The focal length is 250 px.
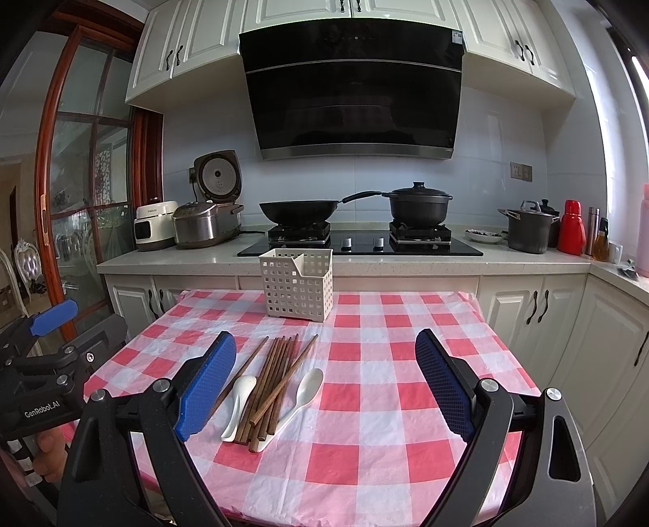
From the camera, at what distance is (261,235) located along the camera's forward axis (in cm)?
115.8

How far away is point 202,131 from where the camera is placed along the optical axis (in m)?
1.16

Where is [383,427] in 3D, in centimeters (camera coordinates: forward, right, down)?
(26.8, 7.3, 20.3)

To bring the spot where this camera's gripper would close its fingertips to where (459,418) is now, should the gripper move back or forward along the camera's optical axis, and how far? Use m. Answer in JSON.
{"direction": "back", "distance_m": 0.064}

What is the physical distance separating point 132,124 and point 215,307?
4.539 ft

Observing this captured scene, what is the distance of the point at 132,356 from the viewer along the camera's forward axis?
1.270 feet

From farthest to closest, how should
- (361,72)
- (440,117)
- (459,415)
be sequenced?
(440,117)
(361,72)
(459,415)

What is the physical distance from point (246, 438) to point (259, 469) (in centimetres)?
4.9

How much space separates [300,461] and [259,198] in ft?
4.00

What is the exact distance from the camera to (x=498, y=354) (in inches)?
14.52

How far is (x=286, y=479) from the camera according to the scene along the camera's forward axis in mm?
198

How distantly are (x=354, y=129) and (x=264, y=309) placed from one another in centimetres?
84.0

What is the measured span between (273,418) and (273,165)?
46.18 inches

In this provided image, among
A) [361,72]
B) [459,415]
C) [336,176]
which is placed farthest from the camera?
[336,176]

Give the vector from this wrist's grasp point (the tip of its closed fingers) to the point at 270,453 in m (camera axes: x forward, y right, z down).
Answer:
(0.103, -0.067, 0.183)

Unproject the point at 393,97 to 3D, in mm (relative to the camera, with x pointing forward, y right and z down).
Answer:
(838, 278, -706)

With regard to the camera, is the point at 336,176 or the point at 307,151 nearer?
the point at 307,151

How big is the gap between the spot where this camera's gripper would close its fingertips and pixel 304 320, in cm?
44.1

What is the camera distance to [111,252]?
1159mm

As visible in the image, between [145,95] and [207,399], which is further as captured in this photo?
[145,95]

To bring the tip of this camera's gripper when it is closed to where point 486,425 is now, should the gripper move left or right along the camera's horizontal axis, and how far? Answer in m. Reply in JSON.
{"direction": "right", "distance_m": 0.047}

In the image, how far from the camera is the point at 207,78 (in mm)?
856

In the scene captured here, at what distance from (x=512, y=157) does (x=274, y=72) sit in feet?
4.24

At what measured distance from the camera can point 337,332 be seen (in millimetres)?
506

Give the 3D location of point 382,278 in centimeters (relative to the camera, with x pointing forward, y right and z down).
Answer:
(68.1, 15.5, 2.8)

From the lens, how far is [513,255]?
688mm

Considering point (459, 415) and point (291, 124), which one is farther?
point (291, 124)
